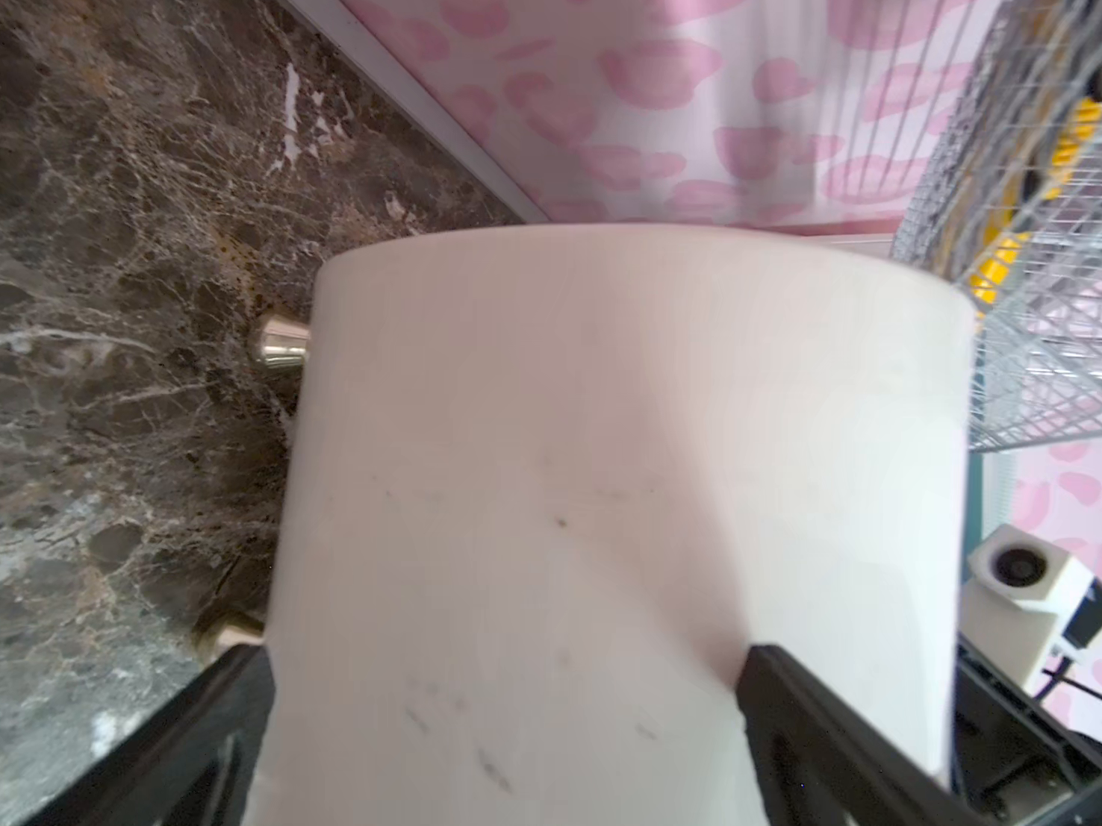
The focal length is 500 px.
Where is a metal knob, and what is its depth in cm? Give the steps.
Pixel: (278, 336)
Opposite edges: (272, 370), (286, 314)
Apparent size = sqrt((286 - 272)^2 + (370 - 314)^2) = 58 px
Actual size: about 2.5 cm
Depth = focal length * actual size / apparent size = 500 * 2.5 / 58 = 21.6 cm
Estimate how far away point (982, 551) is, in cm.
26.9
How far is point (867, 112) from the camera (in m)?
0.287
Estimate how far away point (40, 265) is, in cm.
15.9
